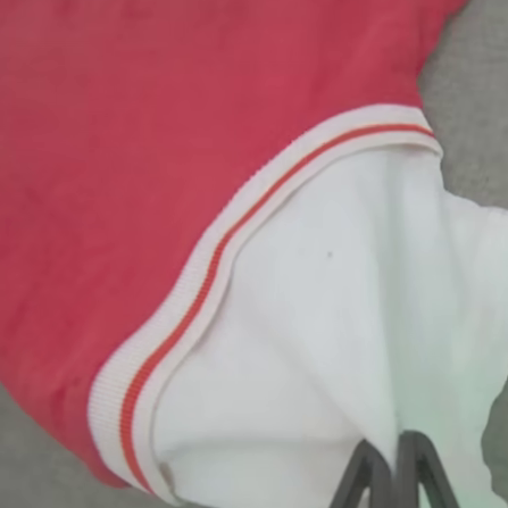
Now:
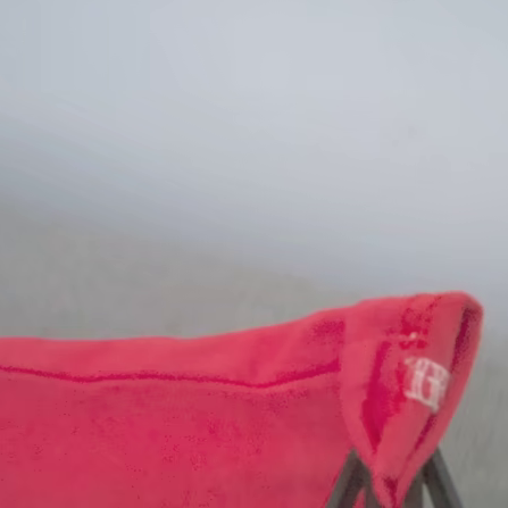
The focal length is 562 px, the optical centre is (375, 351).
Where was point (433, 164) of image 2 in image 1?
out of view
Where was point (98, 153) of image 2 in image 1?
out of view
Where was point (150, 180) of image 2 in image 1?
out of view
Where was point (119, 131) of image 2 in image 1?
out of view
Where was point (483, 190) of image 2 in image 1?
out of view
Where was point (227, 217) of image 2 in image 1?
out of view
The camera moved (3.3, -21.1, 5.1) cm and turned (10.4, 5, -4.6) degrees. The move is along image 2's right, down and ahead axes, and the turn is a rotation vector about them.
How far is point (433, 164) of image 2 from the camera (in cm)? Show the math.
In image 1: out of view, so can't triangulate
Depth by eye ≈ 34.0 cm
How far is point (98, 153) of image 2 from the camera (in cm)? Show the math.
In image 1: out of view, so can't triangulate
Depth by eye ≈ 41.1 cm
